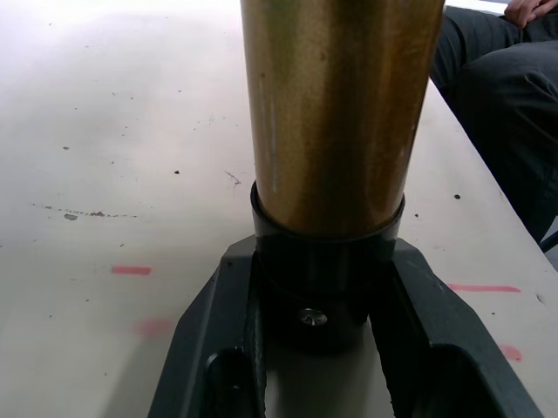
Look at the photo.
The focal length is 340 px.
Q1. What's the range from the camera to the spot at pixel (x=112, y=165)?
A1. ~0.133 metres.

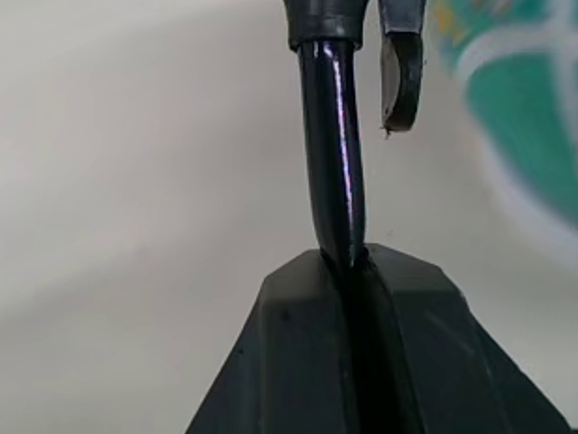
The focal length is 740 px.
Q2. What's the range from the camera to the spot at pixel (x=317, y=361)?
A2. ~0.069 metres.

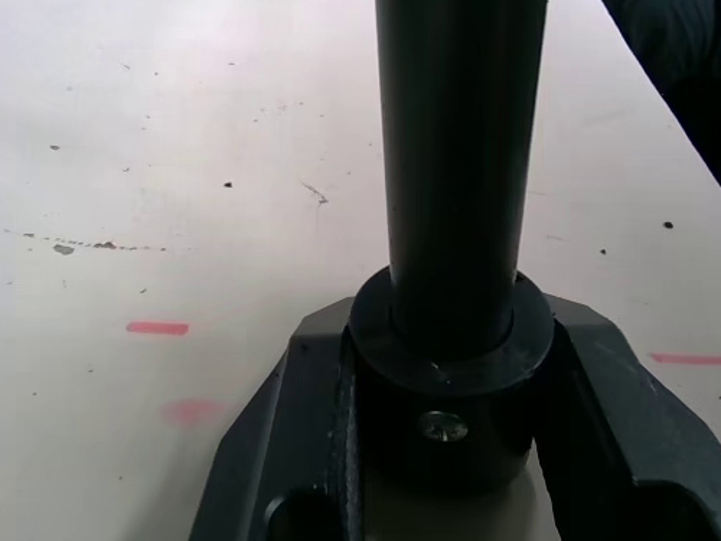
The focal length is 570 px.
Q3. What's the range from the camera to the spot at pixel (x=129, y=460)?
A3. ~0.092 metres.

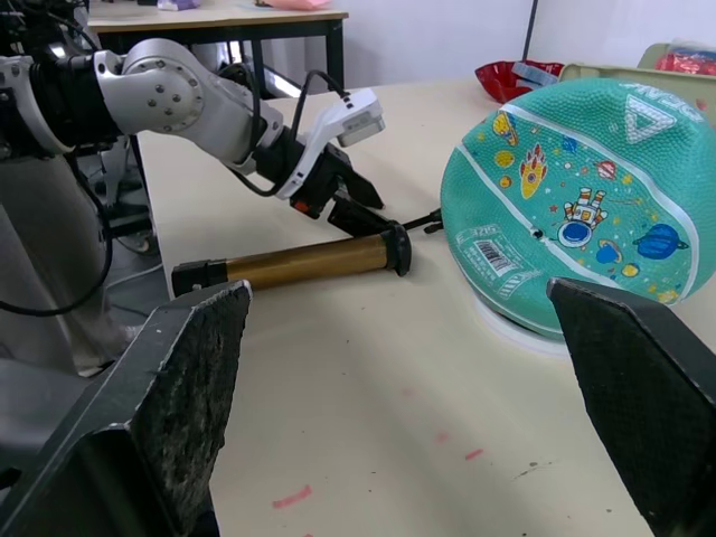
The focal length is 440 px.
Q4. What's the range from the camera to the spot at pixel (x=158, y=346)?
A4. ~0.065 metres.

